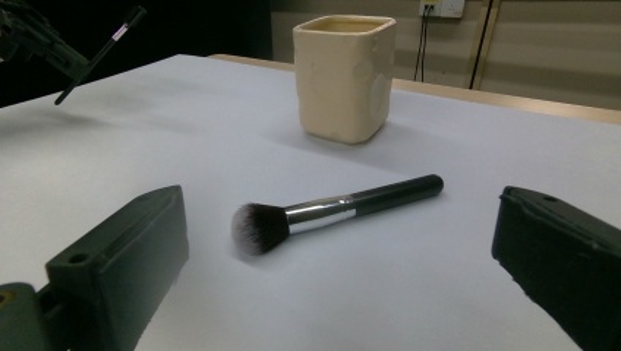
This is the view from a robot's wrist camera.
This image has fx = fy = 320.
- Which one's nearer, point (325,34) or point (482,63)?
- point (325,34)
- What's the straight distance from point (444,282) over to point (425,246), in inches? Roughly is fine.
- approx. 1 inch
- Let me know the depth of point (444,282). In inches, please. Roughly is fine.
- approx. 7 inches
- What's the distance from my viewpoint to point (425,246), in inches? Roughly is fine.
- approx. 8 inches
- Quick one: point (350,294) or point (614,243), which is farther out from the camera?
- point (350,294)
